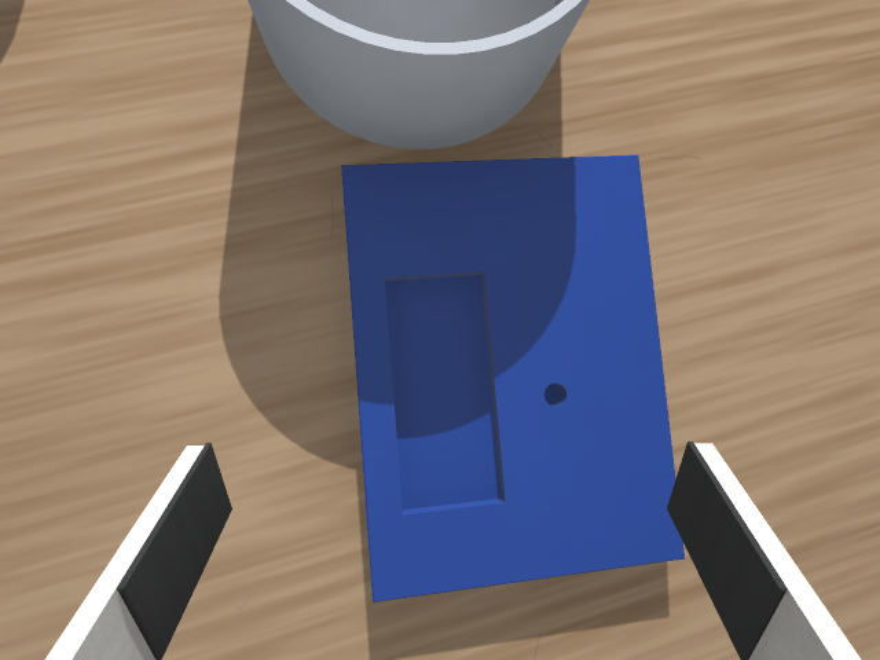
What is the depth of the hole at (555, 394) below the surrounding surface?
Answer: 0.6 centimeters
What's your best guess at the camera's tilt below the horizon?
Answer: 82 degrees
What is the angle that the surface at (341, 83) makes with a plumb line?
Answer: 1 degree
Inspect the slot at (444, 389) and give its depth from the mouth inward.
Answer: 0.5 centimeters
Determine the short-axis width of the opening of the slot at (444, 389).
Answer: 3.1 centimeters
